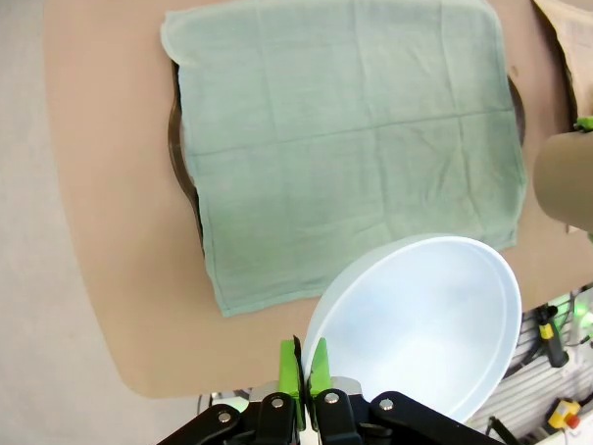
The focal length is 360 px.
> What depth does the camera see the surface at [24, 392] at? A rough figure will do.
1066 millimeters.
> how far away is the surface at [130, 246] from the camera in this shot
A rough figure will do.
375 millimeters.
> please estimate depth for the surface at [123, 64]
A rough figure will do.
337 millimeters.
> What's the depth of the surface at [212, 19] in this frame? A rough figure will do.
343 millimeters.
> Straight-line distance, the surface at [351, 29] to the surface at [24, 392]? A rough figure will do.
1688 millimeters.
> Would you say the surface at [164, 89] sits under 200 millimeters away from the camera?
No.
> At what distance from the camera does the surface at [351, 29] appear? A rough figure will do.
378 millimeters.
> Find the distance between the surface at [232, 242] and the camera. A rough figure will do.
395 millimeters.
